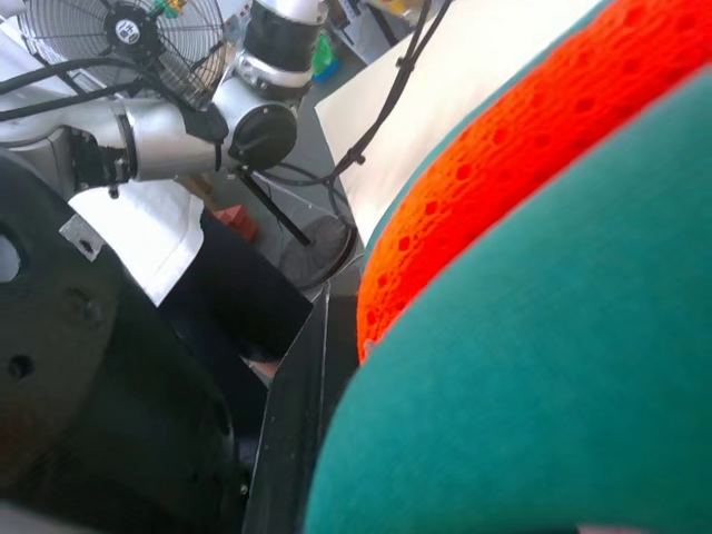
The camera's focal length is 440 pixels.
Q: Please tell me the depth of pixel [525, 492] as seen from the camera. (Unit: meters)
A: 0.05 m
Q: Give the depth of pixel [580, 416] relative to the camera. (Unit: meters)
A: 0.05 m
Q: How far away from the viewer does pixel [353, 391] sit? (Unit: meters)
A: 0.06 m
Q: Please estimate how far pixel [106, 154] lies from pixel [580, 416]. (Unit: meters)
A: 0.35 m
Q: Which is the far one, pixel [645, 382] or pixel [106, 154]?
A: Pixel [106, 154]
Q: What's the camera depth reading for pixel [530, 225]? (Unit: meters)
A: 0.05 m
Q: Give me the depth of pixel [674, 350]. (Unit: meters)
A: 0.05 m
